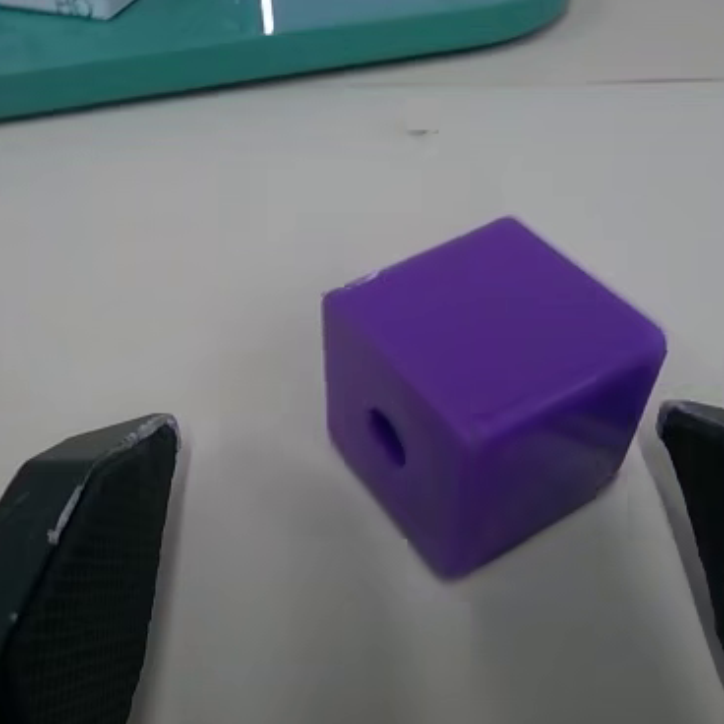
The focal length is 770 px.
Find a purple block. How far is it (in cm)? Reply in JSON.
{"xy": [492, 392], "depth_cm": 8.3}
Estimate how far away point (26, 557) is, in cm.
6.3
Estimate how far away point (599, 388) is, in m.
0.085
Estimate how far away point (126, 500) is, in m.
0.080
